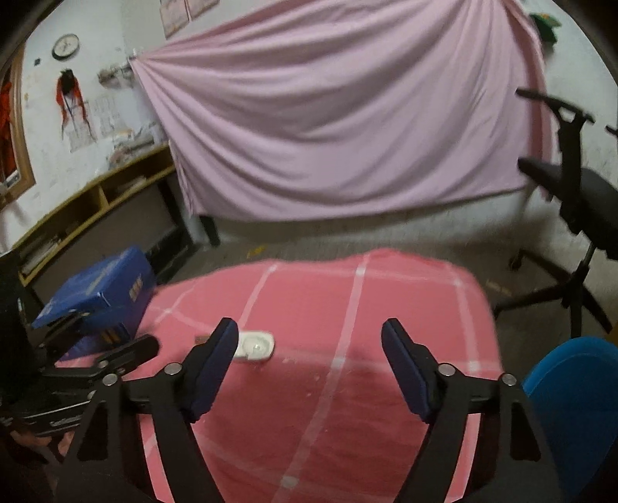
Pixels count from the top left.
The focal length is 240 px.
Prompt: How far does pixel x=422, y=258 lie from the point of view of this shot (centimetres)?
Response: 24.9 centimetres

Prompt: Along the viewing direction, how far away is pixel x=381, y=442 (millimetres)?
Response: 102 millimetres

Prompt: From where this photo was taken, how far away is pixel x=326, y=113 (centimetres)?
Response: 75.1 centimetres

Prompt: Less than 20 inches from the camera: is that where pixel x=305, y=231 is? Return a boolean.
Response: False

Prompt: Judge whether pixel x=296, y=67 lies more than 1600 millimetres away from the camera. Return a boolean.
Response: False

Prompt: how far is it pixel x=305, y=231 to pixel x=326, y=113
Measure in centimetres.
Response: 59.3 centimetres

